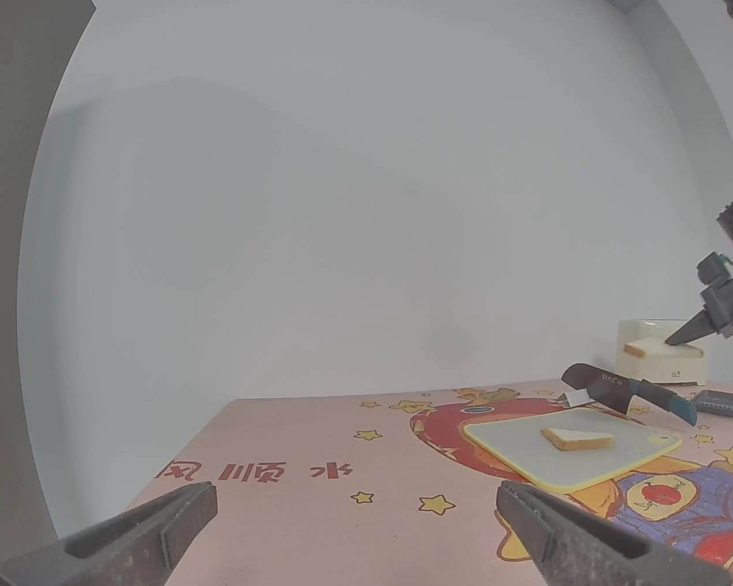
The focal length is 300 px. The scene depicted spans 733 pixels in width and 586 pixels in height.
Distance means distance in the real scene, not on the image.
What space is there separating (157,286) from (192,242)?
0.402 feet

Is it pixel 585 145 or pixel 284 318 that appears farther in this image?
pixel 585 145

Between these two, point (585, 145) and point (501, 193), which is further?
point (585, 145)

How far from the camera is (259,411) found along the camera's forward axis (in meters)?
0.500

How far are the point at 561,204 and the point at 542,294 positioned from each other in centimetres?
28.4

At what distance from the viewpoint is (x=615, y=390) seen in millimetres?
413

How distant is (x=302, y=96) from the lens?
0.676 meters

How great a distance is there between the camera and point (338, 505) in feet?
0.705

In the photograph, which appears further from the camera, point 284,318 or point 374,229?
point 374,229

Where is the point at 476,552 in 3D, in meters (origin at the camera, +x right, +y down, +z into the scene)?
(0.077, 0.169, 0.151)

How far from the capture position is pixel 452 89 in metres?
0.766

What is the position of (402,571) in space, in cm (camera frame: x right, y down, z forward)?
(2.5, 16.9, 13.8)

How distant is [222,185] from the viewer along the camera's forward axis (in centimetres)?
61.9

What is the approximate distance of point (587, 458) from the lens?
262 millimetres

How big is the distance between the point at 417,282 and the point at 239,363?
1.394 ft

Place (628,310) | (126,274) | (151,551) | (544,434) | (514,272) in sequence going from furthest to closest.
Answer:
(628,310) > (514,272) > (126,274) > (544,434) > (151,551)

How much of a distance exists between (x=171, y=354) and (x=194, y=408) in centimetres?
12.4

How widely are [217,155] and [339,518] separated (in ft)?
2.373

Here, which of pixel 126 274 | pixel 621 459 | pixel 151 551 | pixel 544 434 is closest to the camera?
pixel 151 551

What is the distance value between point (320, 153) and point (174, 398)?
0.631m

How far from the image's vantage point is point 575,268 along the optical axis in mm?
785

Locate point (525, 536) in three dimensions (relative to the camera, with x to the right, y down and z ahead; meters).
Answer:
(0.049, 0.070, 0.067)

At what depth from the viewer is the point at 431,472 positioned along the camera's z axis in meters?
0.273
